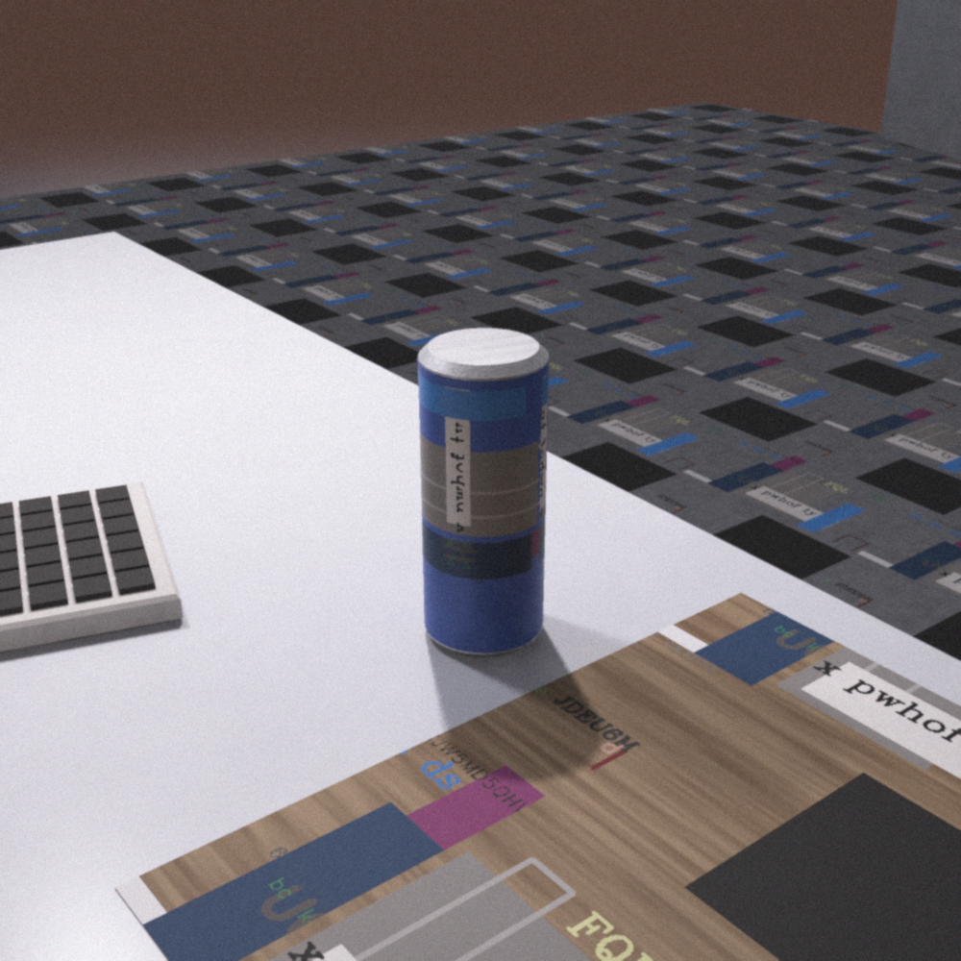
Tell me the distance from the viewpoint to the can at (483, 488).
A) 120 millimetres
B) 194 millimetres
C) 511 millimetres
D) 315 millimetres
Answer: C
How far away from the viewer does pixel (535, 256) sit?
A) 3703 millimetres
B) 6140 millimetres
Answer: A
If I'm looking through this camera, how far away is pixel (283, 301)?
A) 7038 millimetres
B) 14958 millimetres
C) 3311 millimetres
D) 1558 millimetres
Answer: C
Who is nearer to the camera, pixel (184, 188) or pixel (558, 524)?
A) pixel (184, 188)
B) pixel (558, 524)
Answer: B
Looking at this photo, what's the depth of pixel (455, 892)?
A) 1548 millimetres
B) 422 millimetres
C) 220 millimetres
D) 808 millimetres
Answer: B
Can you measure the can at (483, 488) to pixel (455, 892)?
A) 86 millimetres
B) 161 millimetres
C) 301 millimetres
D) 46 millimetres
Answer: B
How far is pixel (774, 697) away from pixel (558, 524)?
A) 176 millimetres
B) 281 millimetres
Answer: A
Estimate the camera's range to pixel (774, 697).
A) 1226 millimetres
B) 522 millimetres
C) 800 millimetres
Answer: B
